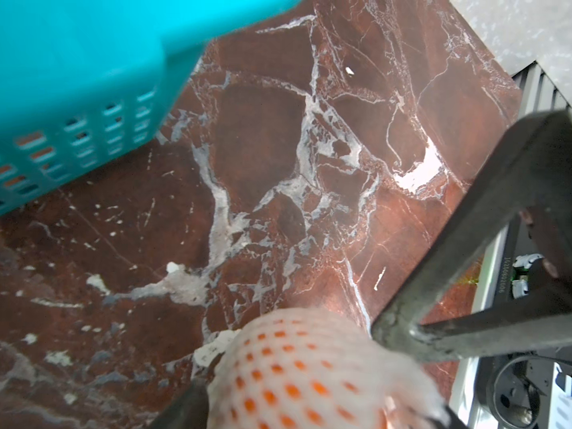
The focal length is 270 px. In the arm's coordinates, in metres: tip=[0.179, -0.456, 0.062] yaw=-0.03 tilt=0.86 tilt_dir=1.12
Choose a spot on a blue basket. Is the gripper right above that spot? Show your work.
Blue basket: pixel (55, 81)
Spot straight below the gripper: (266, 372)
Offset right in the image ≈ -0.063 m
Offset up in the image ≈ 0.049 m
Image right, in the arm's axes = (cos(yaw), sin(yaw)) = (cos(-0.03), sin(-0.03)) = (1.000, -0.030)
Image up, in the arm's axes = (-sin(yaw), cos(yaw)) = (0.030, 1.000)
Move = offset right × image right + offset up × image up = -0.063 × (1.000, -0.030) + 0.049 × (0.030, 1.000) = (-0.062, 0.051) m
Target = tip + move = (0.179, -0.456) + (-0.062, 0.051) = (0.117, -0.405) m
Length of the move = √((-0.062)² + 0.051²) = 0.080 m
Lined up (within 0.02 m)? 0.080 ≥ 0.02, so no
